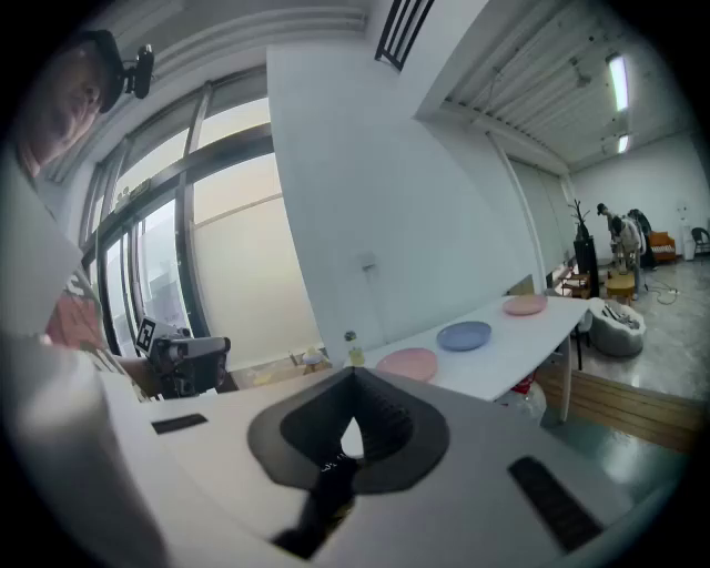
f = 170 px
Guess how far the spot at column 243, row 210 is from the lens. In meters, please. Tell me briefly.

About 1.153 m.

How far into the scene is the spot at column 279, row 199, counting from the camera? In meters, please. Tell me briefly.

Estimated at 1.203 m.

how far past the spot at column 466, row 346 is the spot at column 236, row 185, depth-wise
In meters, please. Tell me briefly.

Estimated 0.562 m.

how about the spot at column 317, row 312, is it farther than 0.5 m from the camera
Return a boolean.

true

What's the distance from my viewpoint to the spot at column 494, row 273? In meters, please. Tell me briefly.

Depth: 1.140 m.

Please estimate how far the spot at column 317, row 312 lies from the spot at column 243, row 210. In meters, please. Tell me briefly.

approx 1.081 m

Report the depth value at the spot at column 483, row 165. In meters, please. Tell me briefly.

It's roughly 1.189 m from the lens.

